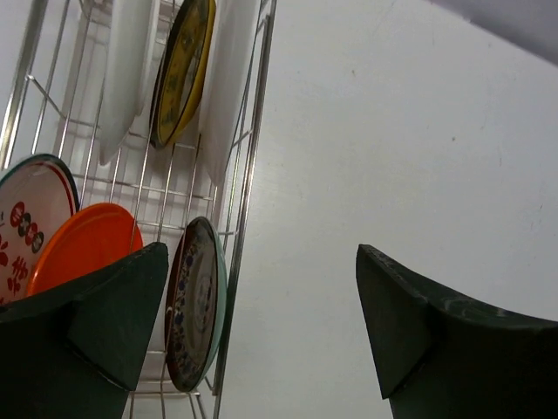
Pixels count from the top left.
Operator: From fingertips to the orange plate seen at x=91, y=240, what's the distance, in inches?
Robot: I estimate 7.6 in.
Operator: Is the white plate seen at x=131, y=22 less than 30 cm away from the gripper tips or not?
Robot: Yes
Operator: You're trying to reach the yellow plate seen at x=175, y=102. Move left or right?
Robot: Left, no doubt.
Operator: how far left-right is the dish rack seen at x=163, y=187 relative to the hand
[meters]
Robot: Close to 0.119 m to the left.
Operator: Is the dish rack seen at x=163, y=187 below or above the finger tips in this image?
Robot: In the image, the dish rack seen at x=163, y=187 is above the finger tips.
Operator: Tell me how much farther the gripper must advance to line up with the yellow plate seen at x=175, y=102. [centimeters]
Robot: 22.6 cm in the pointing direction.
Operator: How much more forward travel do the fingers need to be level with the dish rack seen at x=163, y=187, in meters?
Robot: Looks like 0.184 m.
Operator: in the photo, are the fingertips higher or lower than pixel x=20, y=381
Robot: In the photo, the fingertips appear higher than pixel x=20, y=381.
